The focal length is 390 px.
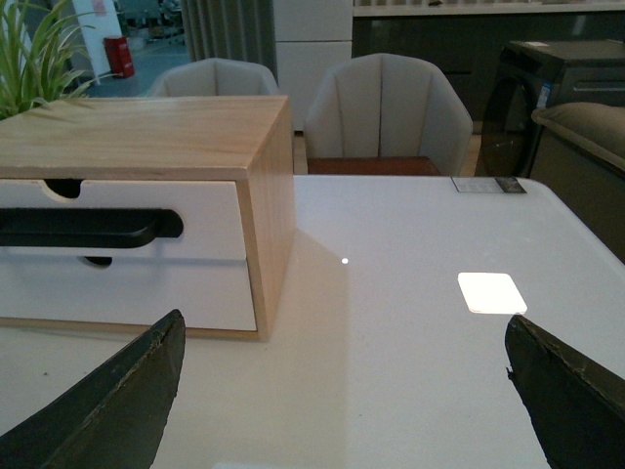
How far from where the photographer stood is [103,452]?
67mm

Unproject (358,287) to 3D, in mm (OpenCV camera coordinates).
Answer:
(64, 67, 539)

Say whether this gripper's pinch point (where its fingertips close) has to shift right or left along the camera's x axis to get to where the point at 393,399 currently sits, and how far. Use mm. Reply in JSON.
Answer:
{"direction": "right", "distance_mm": 74}

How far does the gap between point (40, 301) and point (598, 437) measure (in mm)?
514

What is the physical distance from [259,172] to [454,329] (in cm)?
30.2

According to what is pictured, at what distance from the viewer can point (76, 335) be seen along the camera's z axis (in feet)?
1.508

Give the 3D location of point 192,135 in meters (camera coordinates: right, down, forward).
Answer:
(-0.126, -0.109, 0.407)

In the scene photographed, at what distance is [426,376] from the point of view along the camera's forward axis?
0.416 meters

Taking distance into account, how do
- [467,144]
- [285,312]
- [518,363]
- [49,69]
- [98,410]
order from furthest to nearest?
[467,144] > [49,69] > [285,312] > [518,363] > [98,410]

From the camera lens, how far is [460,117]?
1073 mm

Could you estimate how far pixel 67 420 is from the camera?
63 mm

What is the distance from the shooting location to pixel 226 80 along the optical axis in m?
1.199

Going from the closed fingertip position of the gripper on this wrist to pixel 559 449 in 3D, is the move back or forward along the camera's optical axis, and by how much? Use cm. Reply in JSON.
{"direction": "back", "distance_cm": 1.9}

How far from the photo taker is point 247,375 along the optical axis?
1.359ft

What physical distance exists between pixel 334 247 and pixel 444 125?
67.9 centimetres

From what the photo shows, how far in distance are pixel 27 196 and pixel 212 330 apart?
0.224 meters

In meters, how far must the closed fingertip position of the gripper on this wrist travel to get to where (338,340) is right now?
0.370

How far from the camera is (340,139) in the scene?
1.193 meters

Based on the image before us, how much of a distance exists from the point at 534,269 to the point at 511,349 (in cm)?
55.2

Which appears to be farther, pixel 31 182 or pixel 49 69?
pixel 49 69

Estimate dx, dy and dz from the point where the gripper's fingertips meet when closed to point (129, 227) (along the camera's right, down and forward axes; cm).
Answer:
(-16.6, -3.3, 23.4)

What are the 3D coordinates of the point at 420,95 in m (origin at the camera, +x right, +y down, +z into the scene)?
(0.316, -0.422, 1.137)

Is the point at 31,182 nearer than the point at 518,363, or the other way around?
the point at 518,363

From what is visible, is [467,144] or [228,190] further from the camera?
[467,144]

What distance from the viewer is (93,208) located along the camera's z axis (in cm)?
35.5

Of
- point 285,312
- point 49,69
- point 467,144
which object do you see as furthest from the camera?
point 467,144

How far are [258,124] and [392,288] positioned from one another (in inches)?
10.99
